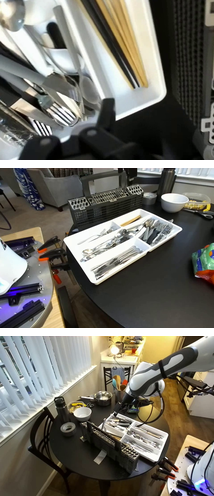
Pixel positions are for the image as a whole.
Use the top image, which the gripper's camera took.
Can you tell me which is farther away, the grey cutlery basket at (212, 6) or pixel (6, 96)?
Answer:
Pixel (6, 96)
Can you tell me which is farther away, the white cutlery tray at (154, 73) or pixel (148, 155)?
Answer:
The white cutlery tray at (154, 73)
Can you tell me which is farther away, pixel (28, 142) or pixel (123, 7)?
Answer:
Pixel (123, 7)
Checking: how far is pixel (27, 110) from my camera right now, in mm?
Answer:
Roughly 395mm
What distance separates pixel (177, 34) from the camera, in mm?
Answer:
Roughly 386mm
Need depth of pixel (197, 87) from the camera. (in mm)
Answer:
Roughly 364mm
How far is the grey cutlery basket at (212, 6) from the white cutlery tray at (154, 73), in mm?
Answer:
Roughly 168mm
